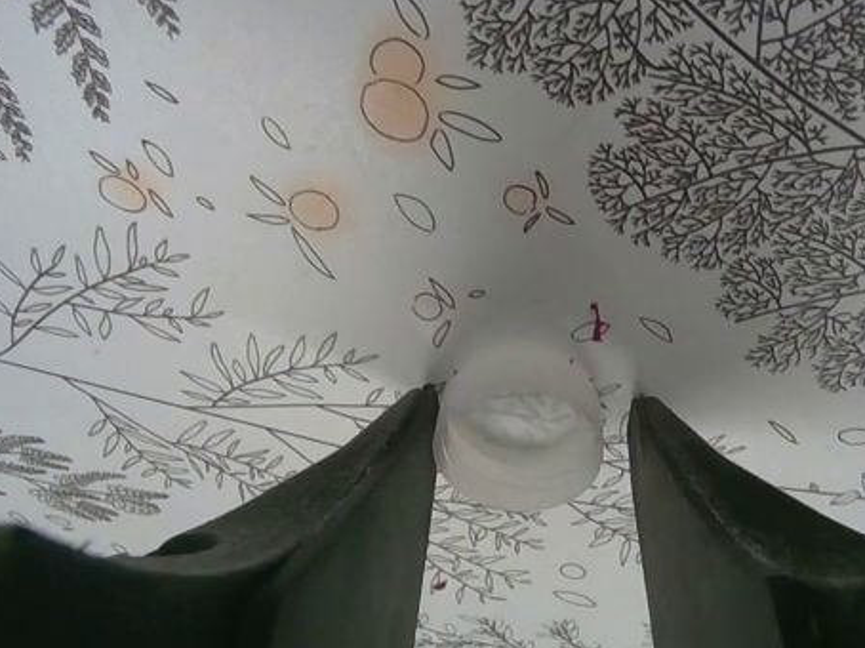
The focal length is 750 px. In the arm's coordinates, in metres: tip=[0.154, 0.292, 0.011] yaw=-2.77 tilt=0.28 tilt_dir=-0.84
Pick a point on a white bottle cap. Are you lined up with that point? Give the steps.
White bottle cap: pixel (519, 429)
Spot straight below the gripper: (532, 407)
Offset right in the picture: about -0.001 m
Offset up in the picture: about 0.003 m
Picture right, in the arm's axes = (cos(yaw), sin(yaw)) = (cos(-2.77), sin(-2.77)) = (-0.932, -0.363)
Picture up, in the arm's axes = (-sin(yaw), cos(yaw)) = (0.363, -0.932)
Move = offset right * picture right + offset up * picture up = -0.001 * (-0.932, -0.363) + 0.003 * (0.363, -0.932) = (0.002, -0.002) m
Goal = tip + move = (0.154, 0.292) + (0.002, -0.002) = (0.156, 0.290) m
Length of the move = sqrt(0.002^2 + (-0.002)^2) = 0.003 m
Lined up (within 0.02 m)? 0.003 < 0.02, so yes
